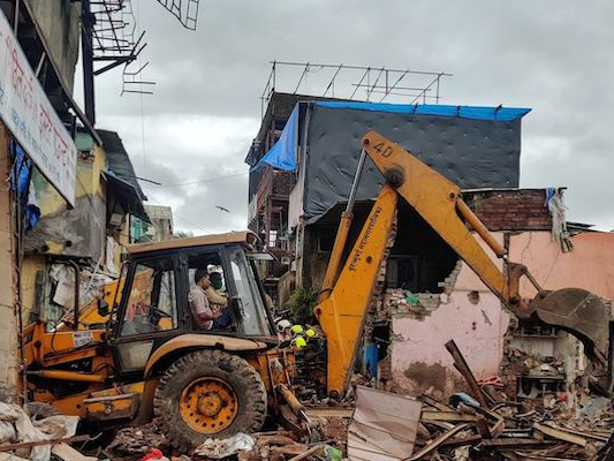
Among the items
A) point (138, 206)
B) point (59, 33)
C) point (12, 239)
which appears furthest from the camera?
point (138, 206)

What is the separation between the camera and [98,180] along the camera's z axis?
1373 cm

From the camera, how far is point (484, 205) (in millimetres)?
13484

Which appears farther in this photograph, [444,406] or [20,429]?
[444,406]

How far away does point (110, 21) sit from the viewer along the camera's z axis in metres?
14.7

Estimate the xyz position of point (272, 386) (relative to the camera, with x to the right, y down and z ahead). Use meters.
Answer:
(-0.37, 1.65, 6.54)

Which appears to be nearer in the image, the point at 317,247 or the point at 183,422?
the point at 183,422

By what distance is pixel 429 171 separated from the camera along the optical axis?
770 centimetres

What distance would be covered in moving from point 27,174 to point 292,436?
13.9 ft

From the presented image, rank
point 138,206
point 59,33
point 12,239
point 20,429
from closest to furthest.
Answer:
1. point 20,429
2. point 12,239
3. point 59,33
4. point 138,206

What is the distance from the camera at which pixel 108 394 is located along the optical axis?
6299 millimetres

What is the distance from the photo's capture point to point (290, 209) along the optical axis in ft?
66.3

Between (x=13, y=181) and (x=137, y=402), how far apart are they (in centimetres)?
251

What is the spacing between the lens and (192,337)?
248 inches

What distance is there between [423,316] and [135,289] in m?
7.81

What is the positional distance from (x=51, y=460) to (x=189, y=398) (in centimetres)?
180

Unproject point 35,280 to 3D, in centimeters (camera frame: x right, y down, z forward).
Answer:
(-514, 95, 1154)

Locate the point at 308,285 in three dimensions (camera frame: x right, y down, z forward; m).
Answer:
(0.03, 1.41, 15.96)

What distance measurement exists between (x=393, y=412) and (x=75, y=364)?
138 inches

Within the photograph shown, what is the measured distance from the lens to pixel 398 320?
12948 millimetres

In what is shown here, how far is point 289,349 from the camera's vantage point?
7.11 m

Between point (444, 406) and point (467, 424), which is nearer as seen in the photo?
point (467, 424)

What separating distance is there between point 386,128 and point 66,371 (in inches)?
520
